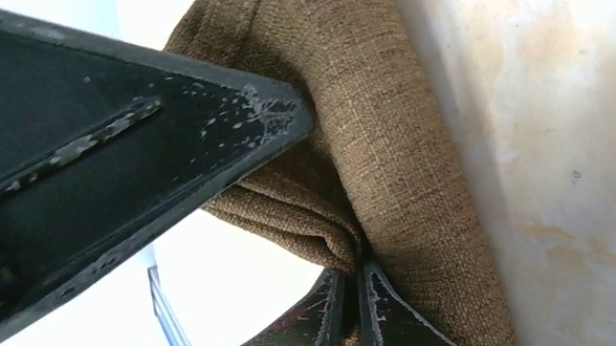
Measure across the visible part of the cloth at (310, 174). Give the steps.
Physical span ~ 7.1 cm
Edge pixels: (209, 211), (445, 127)
Span in pixels = sqrt((445 - 209)**2 + (211 - 127)**2) = 251 px
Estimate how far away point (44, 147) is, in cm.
9.2
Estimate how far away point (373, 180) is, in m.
0.109
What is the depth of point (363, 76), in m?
0.107
